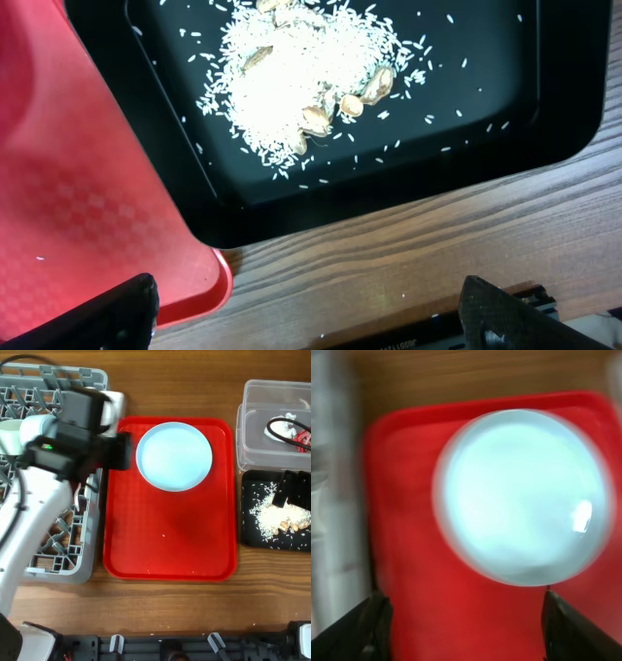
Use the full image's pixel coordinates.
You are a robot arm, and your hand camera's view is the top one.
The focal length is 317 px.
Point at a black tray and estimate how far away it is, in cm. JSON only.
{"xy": [544, 116], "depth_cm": 21.5}
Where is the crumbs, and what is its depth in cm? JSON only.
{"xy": [291, 79], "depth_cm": 20.4}
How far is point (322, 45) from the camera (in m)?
0.199
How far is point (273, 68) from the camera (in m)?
0.202
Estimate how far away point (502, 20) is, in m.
0.196
